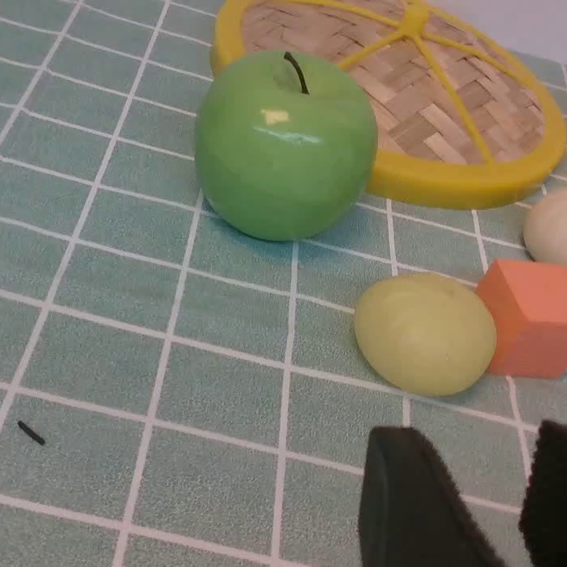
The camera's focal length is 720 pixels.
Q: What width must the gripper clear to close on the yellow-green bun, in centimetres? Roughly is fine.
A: ~5 centimetres.
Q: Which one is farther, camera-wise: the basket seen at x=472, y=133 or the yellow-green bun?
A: The basket.
